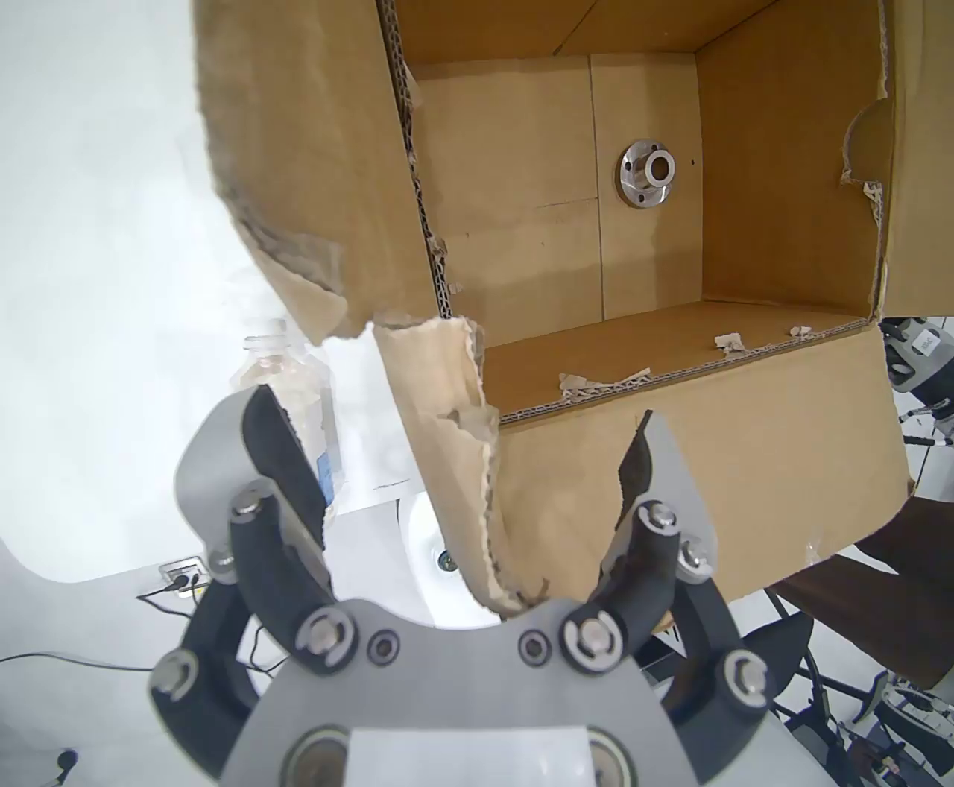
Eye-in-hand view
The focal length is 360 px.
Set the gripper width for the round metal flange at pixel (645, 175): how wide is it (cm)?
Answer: Just about 5.0 cm.
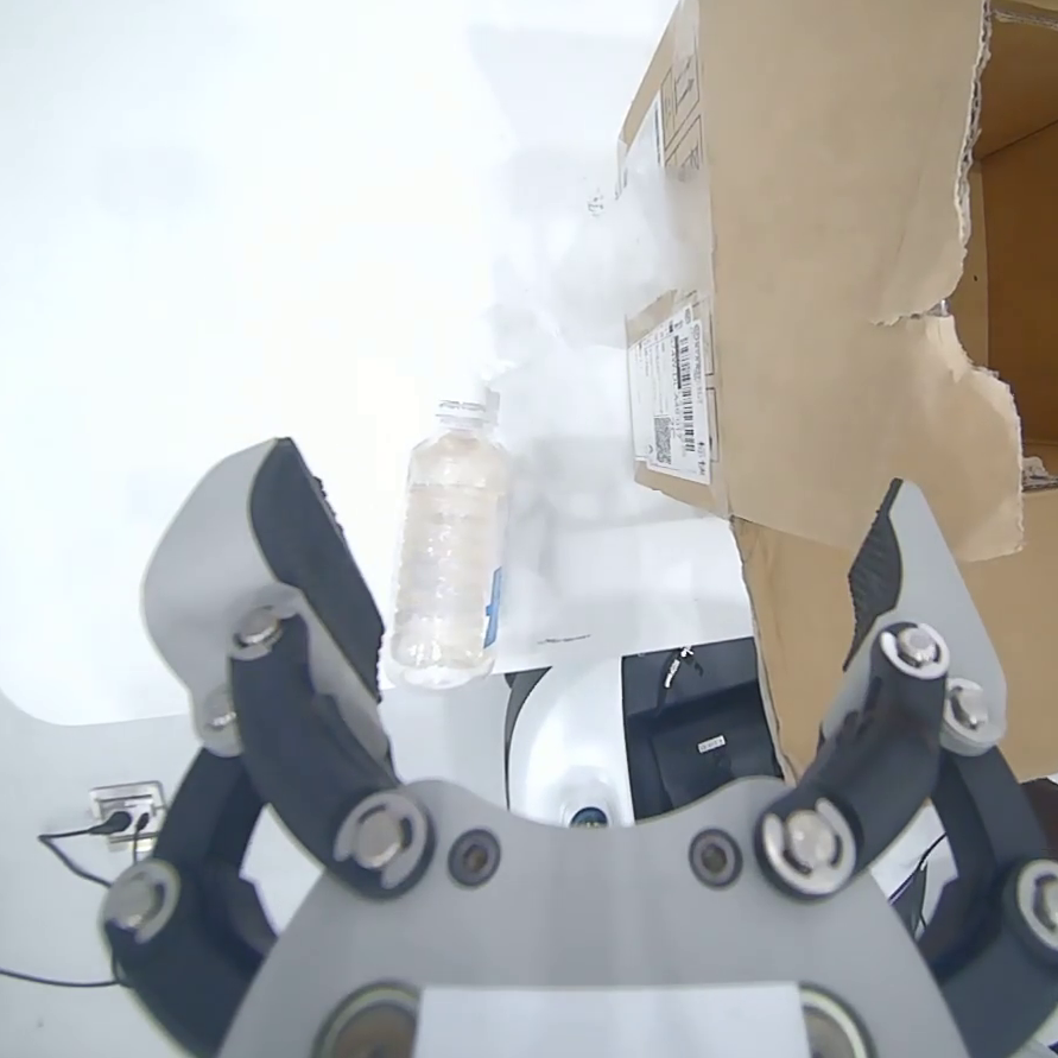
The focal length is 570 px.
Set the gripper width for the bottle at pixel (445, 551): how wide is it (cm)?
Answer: Just about 6.0 cm.
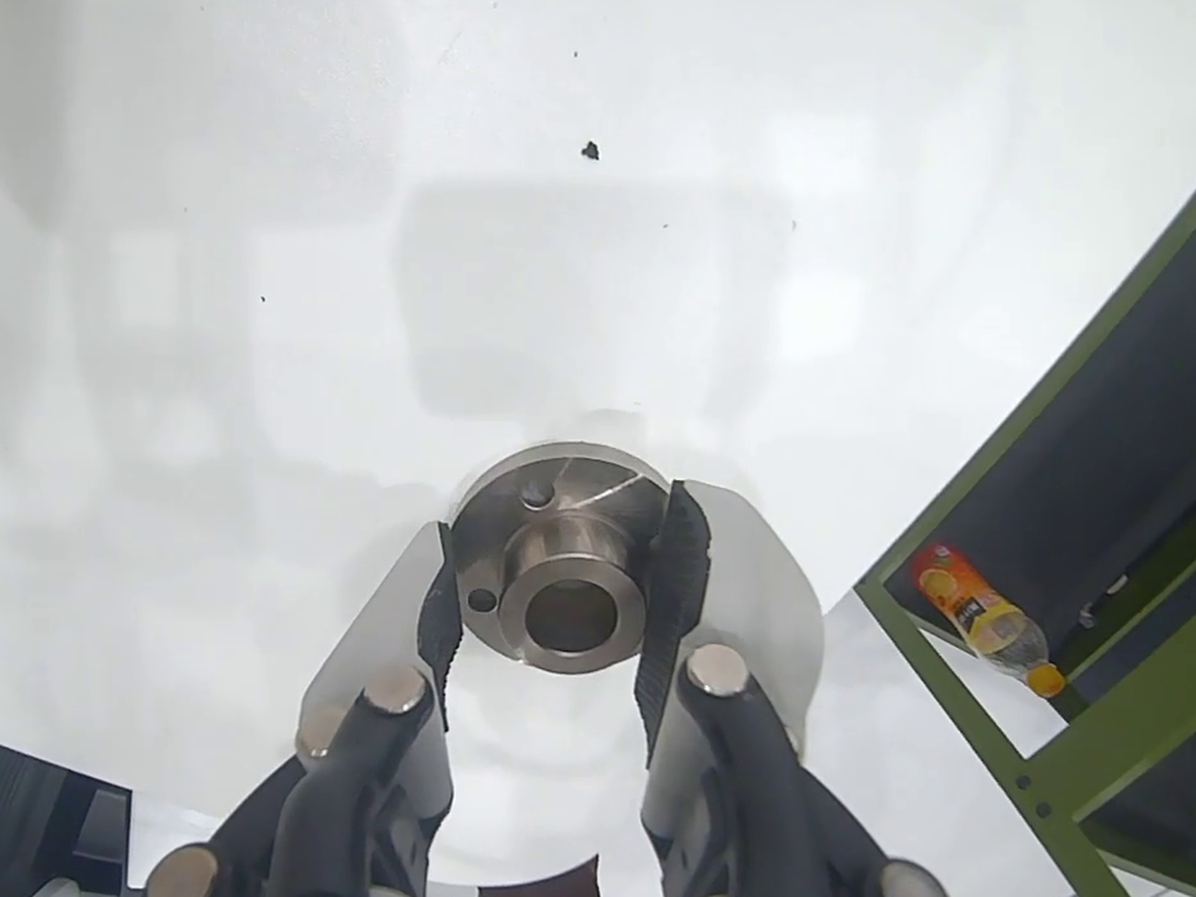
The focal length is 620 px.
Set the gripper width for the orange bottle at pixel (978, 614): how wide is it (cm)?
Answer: Just about 6.5 cm.
